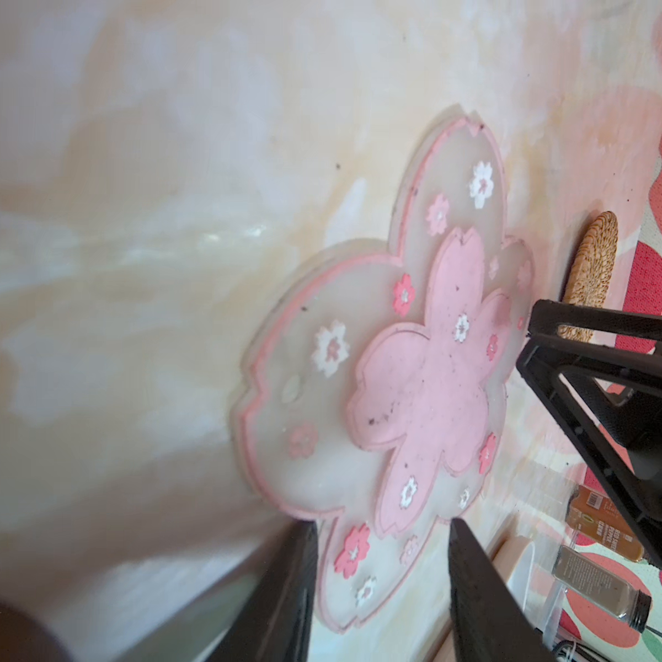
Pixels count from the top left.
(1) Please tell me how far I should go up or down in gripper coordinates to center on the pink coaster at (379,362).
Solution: 1.3 in up
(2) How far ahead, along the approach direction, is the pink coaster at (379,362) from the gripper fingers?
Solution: 0.9 in
